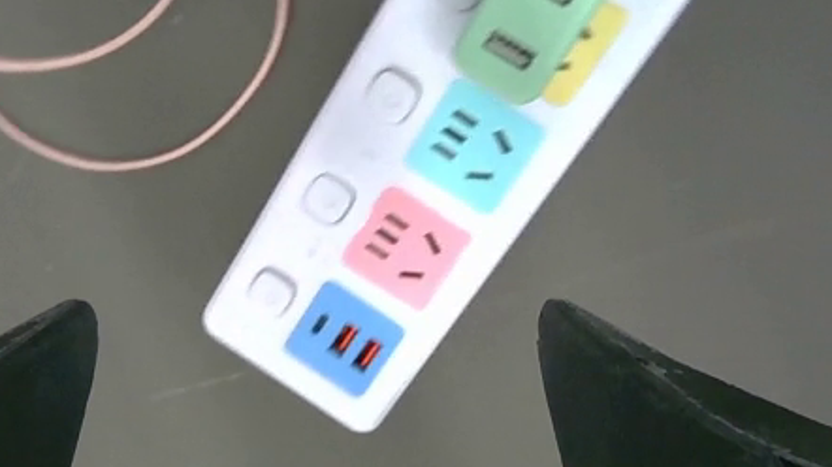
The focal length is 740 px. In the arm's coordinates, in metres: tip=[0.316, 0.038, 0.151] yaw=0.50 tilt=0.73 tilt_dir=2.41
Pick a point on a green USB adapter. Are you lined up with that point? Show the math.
Green USB adapter: pixel (533, 10)
Spot straight below the gripper: (409, 214)
Gap right in the image: about 0.038 m
Gap up in the image: about 0.064 m
Image right, in the arm's axes = (cos(yaw), sin(yaw)) = (cos(0.50), sin(0.50)) = (0.878, 0.479)
Image up, in the arm's axes = (-sin(yaw), cos(yaw)) = (-0.479, 0.878)
Move = gap right * image right + gap up * image up = 0.038 * (0.878, 0.479) + 0.064 * (-0.479, 0.878) = (0.003, 0.074) m
Goal = tip + move = (0.316, 0.038) + (0.003, 0.074) = (0.319, 0.112) m
Length of the move = sqrt(0.003^2 + 0.074^2) = 0.074 m
Lined up (within 0.02 m)? 0.074 >= 0.02, so no
